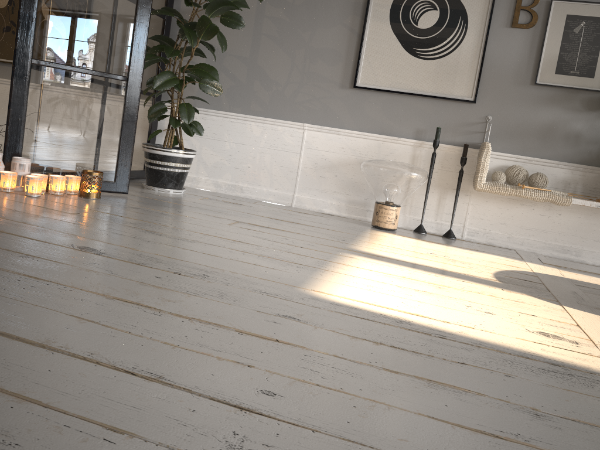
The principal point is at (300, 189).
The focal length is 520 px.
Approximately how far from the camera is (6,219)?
1976mm

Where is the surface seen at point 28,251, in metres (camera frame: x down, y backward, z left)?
(0.19, -1.60, 0.84)

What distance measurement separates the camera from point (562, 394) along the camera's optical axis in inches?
45.6

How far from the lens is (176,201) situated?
10.1 ft

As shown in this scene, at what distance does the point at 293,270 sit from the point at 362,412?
0.96 meters

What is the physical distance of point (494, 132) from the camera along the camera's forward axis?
3.35 meters

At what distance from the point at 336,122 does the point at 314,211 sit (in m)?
0.64

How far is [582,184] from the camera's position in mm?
3230

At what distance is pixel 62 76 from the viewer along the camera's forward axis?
275cm

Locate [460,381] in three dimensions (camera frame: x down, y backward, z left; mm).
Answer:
(422, -1141, -354)

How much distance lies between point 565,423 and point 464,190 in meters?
2.50

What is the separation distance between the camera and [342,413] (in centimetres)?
93

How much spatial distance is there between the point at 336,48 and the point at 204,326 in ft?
8.99

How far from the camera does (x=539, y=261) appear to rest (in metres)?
2.98

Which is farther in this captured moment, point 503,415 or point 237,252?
point 237,252

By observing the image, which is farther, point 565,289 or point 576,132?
point 576,132

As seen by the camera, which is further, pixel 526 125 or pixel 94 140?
pixel 526 125

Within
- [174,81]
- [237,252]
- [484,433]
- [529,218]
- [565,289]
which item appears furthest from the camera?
[529,218]

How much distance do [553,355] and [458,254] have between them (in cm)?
139

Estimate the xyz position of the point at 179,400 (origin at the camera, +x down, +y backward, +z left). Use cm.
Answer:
(36, -88, 21)

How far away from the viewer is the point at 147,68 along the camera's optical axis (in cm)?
374

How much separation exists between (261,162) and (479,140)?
151cm

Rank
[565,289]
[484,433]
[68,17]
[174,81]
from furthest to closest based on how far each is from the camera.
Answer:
[174,81]
[68,17]
[565,289]
[484,433]
